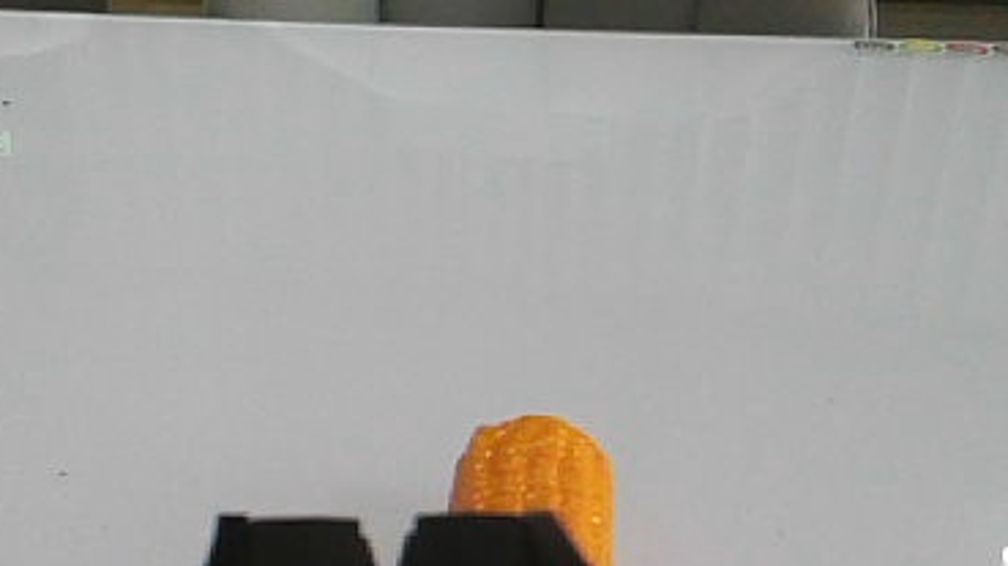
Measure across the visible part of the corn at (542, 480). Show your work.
Actual size ≈ 4.5 cm
Opposite edges: (468, 446), (614, 514)
Size in the image = √((614 - 468)² + (514 - 446)²) = 161 px
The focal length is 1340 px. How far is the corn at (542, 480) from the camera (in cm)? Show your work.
Distance from the camera = focal length × actual size / size in the image = 1340 × 4.5 / 161 = 37.5 cm
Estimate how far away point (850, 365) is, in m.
0.507
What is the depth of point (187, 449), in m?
0.454
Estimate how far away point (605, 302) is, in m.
0.552
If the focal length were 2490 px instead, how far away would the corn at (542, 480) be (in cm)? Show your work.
Distance from the camera = focal length × actual size / size in the image = 2490 × 4.5 / 161 = 69.6 cm
